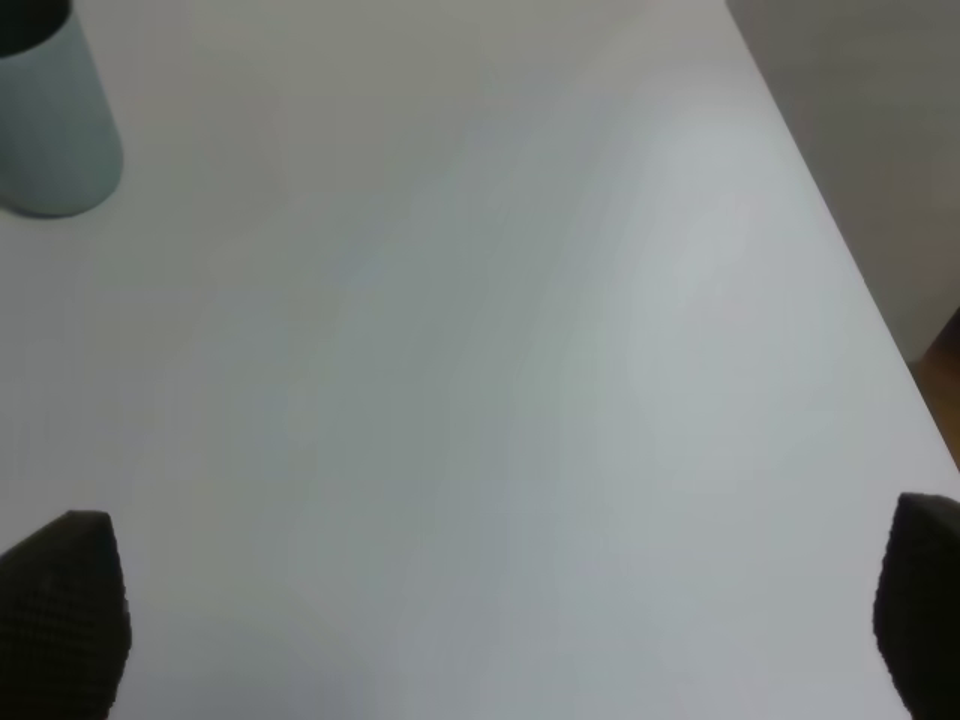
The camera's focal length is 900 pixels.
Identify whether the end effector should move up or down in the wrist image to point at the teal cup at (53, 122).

up

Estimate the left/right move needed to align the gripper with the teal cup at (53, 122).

191mm left

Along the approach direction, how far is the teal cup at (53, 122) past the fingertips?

317mm

